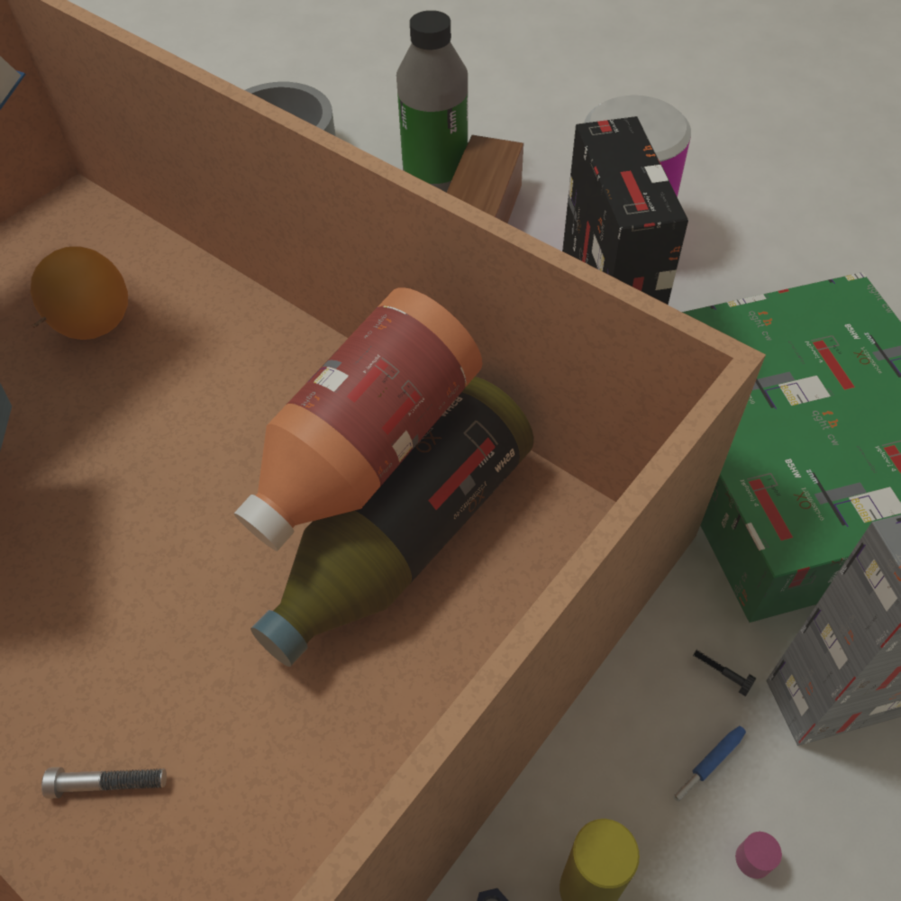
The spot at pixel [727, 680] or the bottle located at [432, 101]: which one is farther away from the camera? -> bottle located at [432, 101]
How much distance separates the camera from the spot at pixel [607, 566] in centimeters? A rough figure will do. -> 40
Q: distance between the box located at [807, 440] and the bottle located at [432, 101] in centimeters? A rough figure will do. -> 37
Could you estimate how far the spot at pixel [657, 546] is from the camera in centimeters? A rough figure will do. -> 48
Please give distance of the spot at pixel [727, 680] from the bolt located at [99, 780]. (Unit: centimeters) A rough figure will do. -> 34
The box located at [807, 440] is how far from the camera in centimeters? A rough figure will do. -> 56
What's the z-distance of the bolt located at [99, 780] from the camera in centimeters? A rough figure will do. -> 49
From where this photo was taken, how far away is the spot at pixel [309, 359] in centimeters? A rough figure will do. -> 67
